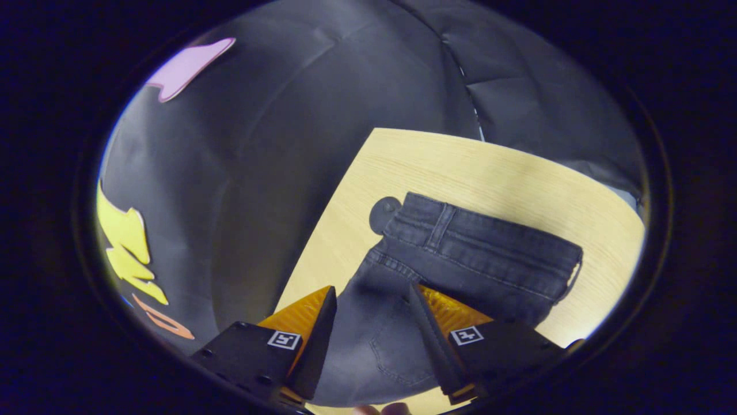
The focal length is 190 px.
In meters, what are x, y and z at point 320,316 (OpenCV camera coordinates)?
(-0.030, 0.072, 0.093)

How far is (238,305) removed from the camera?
0.330m

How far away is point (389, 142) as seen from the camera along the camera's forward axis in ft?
1.002

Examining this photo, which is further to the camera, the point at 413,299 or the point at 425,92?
the point at 425,92

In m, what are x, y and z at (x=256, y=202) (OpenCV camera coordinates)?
(-0.202, -0.022, 0.283)

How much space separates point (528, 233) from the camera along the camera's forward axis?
0.365ft

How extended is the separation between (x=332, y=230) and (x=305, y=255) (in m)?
0.107

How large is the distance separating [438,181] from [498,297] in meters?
0.163

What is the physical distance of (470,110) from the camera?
47.3 centimetres

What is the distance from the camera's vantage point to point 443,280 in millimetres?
148

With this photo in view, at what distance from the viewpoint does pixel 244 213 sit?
274 mm

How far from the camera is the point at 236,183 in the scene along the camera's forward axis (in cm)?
24.4

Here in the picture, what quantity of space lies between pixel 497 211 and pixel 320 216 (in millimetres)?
331

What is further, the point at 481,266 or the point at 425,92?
the point at 425,92

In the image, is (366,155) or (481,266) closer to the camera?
(481,266)

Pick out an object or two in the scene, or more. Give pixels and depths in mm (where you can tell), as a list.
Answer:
- table [489, 173]: 170 mm
- grommet [383, 213]: 262 mm
- waistband [478, 239]: 142 mm
- jeans [380, 340]

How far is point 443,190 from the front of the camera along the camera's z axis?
0.682 feet

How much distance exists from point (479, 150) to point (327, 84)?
287 millimetres
